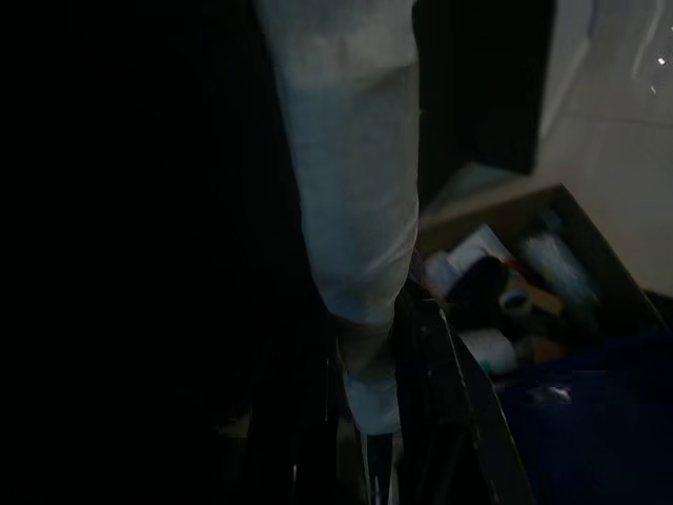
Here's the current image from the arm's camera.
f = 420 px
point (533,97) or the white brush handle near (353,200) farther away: Point (533,97).
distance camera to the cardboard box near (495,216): 744 mm.
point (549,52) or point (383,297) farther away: Point (549,52).
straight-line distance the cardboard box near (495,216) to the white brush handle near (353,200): 736 mm.
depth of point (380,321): 82 mm.
